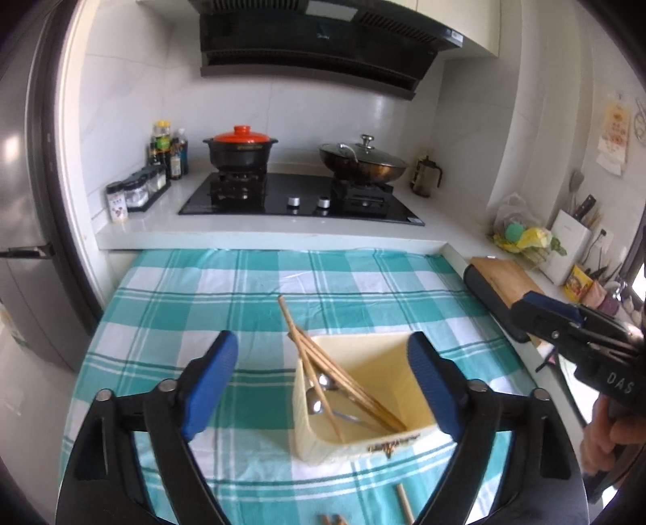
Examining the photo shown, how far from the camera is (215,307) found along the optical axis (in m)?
0.44

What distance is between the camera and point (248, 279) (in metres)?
0.52

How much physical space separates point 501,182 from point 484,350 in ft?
2.08

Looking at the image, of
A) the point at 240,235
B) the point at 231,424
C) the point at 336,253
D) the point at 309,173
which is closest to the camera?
the point at 231,424

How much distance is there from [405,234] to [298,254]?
1.032ft

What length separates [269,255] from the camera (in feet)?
1.95

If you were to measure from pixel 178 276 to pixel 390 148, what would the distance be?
1.04 metres

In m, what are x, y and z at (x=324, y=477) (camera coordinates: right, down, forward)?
(0.004, 0.261, 0.229)

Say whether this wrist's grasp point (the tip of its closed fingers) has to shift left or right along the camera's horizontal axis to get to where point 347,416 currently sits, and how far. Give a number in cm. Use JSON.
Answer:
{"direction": "right", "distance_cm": 3.4}

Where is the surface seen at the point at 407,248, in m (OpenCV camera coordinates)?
(0.246, -0.052, 0.679)

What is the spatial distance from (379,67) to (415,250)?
733 mm

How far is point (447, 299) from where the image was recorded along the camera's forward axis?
555mm

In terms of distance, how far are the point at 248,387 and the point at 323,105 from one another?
105.3 cm

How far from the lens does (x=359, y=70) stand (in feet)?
2.48

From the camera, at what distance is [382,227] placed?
70.1 cm

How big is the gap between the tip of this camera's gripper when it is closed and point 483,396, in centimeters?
8.7

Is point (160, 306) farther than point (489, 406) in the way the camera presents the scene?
Yes

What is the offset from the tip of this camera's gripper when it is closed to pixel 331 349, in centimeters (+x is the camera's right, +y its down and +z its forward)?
(1.3, 6.1, 14.9)

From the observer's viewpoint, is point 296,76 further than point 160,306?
Yes

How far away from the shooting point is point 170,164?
804 millimetres

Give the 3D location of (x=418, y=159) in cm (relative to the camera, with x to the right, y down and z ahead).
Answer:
(48.1, -53.7, 109.1)

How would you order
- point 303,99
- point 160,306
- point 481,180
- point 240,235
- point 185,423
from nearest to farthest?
point 185,423, point 160,306, point 240,235, point 481,180, point 303,99

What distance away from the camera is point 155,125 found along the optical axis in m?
0.72

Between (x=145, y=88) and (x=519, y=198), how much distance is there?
4.724ft

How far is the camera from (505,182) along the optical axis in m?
0.69

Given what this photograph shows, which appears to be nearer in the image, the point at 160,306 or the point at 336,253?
the point at 160,306

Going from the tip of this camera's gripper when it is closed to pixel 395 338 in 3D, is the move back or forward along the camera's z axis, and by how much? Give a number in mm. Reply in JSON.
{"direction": "forward", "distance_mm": 161}
